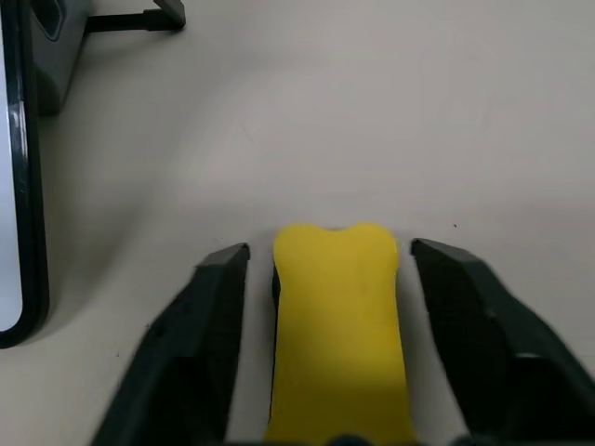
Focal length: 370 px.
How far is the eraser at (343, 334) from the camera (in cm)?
9.0
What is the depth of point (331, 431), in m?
0.077
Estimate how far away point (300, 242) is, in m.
0.102
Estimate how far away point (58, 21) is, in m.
0.128
